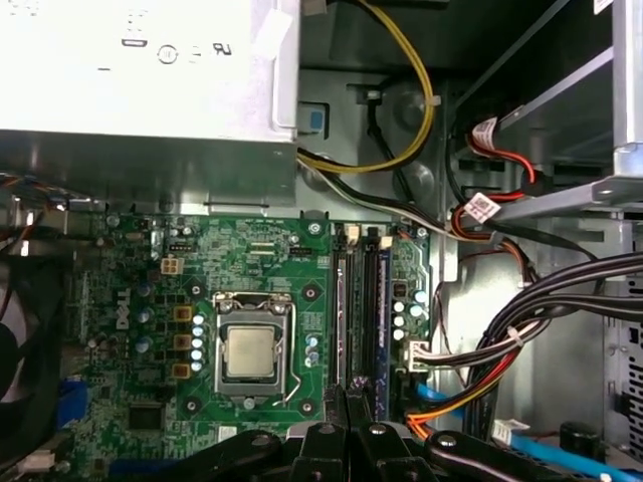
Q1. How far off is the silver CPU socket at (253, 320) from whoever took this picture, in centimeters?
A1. 25.8 cm

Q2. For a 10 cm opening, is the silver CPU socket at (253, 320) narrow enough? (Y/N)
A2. Y

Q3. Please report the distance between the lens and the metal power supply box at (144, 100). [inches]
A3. 4.9 in

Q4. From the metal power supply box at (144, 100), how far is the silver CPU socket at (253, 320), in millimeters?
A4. 164 mm

